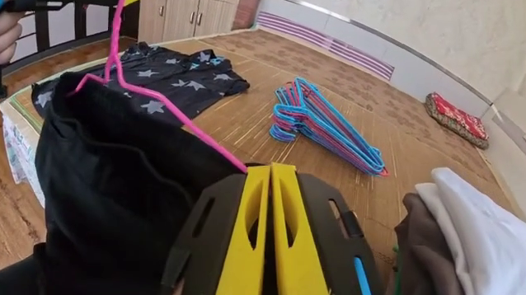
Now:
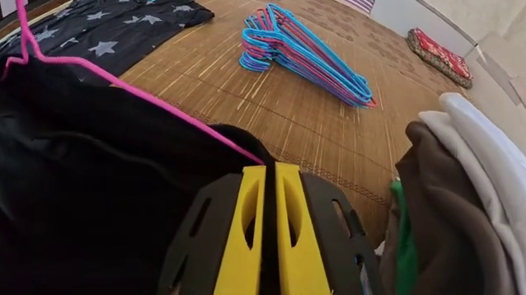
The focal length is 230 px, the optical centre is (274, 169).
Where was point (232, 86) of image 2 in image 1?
[262, 154]
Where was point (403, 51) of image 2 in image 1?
[421, 117]
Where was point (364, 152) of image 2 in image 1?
[375, 216]
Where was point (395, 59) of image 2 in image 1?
[411, 126]
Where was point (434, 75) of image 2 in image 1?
[451, 138]
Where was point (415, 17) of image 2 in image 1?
[432, 82]
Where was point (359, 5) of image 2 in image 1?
[380, 72]
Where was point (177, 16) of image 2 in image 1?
[218, 84]
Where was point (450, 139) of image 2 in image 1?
[435, 207]
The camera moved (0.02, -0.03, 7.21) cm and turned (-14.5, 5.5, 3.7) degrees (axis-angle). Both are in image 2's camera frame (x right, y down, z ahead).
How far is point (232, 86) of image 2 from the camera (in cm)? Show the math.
Match in image 1: (262, 154)
Lens distortion: small
Without the rotation = (262, 154) rotated by (14.5, -5.5, -3.7) degrees = (235, 94)
Shift in y = 94 - 86 = 8 px, too small to triangulate
Estimated depth ≈ 44.0 cm
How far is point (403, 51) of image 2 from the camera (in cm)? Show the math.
Match in image 1: (421, 117)
Lens distortion: too large to triangulate
Estimated depth ≈ 121.2 cm
